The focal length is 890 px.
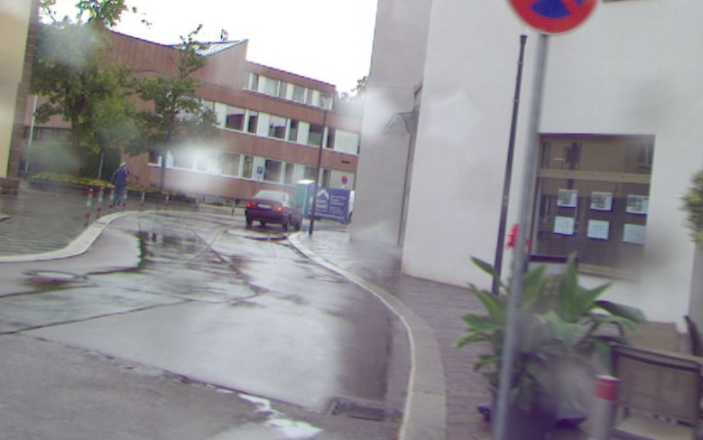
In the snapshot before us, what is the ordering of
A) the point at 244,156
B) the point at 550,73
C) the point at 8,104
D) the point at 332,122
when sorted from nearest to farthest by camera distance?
the point at 550,73 < the point at 8,104 < the point at 244,156 < the point at 332,122

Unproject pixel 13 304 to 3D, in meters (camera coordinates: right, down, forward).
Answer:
(-3.30, 0.80, 9.02)

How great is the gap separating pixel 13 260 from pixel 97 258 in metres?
2.06

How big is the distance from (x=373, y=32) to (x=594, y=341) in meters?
26.4

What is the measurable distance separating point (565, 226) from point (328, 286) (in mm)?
4440

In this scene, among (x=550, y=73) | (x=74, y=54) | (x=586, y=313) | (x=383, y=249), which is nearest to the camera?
(x=586, y=313)

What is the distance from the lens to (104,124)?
42.6 m

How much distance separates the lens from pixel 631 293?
14134 mm

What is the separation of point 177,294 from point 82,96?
101 feet

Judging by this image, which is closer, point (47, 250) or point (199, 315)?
point (199, 315)

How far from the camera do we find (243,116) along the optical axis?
65.0 m

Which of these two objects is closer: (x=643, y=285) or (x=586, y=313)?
(x=586, y=313)

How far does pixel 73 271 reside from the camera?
1229cm

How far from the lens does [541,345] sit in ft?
17.3

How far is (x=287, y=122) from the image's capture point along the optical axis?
223ft

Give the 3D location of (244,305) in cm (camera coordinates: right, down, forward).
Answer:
(-129, 99, 1091)

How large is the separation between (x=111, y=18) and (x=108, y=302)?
33.7m

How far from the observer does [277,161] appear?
67369 mm

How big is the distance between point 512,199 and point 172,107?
33816 millimetres

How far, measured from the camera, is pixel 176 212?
37.5 m

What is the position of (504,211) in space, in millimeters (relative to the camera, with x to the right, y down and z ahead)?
(2728, -144, 15691)

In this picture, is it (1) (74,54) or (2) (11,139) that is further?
(1) (74,54)

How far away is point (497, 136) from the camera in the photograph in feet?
54.4
